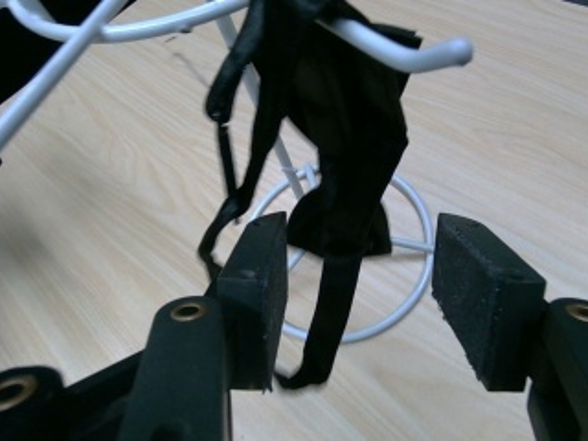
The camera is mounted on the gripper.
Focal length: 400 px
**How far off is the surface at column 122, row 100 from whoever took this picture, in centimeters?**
42.0 centimeters

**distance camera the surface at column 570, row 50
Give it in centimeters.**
30.7 centimeters

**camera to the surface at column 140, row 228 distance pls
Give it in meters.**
0.332 meters

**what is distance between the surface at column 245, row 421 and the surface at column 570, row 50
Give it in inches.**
14.6 inches

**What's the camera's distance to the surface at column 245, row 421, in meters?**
0.240 meters

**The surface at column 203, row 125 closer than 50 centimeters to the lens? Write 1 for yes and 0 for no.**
1

